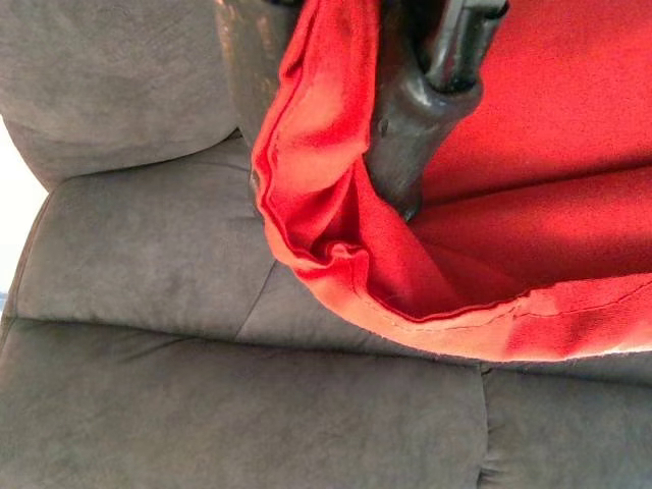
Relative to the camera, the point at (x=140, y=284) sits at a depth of 48.9 cm.
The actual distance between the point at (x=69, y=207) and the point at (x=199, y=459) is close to 34.9 cm.
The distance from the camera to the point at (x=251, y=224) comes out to 53.1 cm.
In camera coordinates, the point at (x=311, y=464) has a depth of 49.2 cm.
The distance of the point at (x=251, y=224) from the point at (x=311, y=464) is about 31.0 cm.
